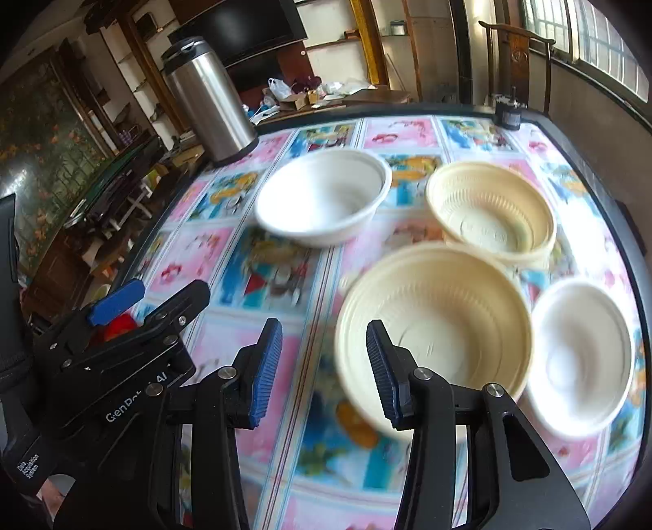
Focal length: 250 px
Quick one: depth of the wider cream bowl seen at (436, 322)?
19.5 cm
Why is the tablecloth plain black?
It isn't plain black; it has a colorful pattern of printed pictures in pink, blue and other colors.
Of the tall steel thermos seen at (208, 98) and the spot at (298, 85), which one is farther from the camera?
the spot at (298, 85)
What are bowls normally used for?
They are normally used for holding or serving food.
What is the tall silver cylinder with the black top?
It looks like a steel thermos.
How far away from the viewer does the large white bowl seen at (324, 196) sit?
31.9 cm
